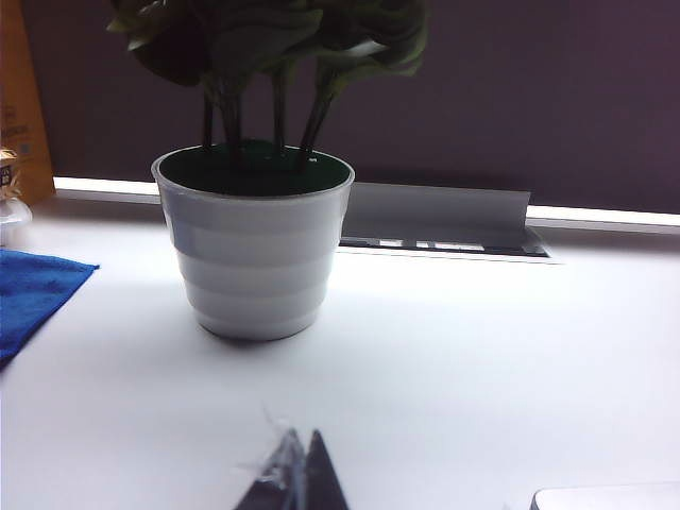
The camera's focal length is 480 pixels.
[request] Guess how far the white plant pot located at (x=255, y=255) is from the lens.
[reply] about 13.8 inches
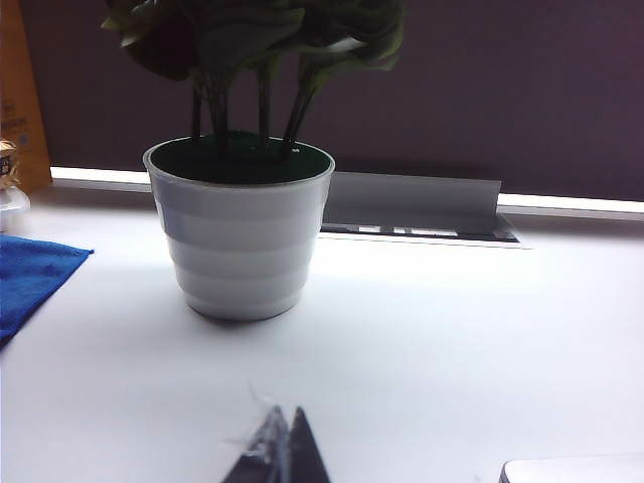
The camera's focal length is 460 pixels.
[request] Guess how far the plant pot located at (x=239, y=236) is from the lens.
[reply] about 13.7 inches
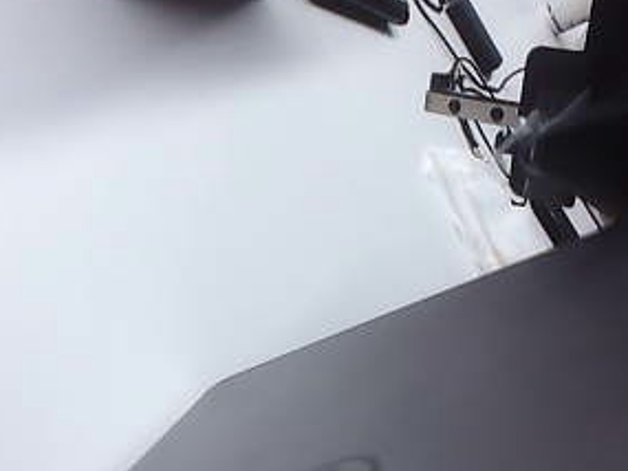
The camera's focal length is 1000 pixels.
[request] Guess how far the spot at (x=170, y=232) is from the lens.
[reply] about 19.4 inches
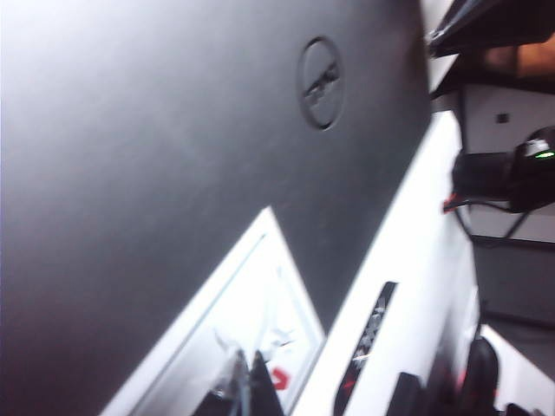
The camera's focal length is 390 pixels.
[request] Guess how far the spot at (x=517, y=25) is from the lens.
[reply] about 10.7 inches
